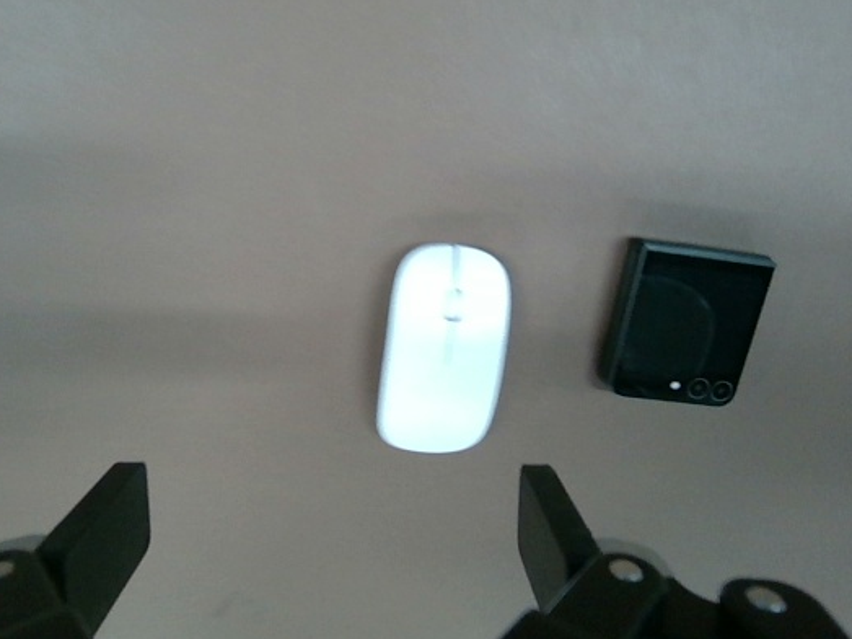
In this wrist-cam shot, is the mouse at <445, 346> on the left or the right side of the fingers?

right

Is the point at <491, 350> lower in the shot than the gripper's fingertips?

no

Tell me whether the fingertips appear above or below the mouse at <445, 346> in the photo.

below

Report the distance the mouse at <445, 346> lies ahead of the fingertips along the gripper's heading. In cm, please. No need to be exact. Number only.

14

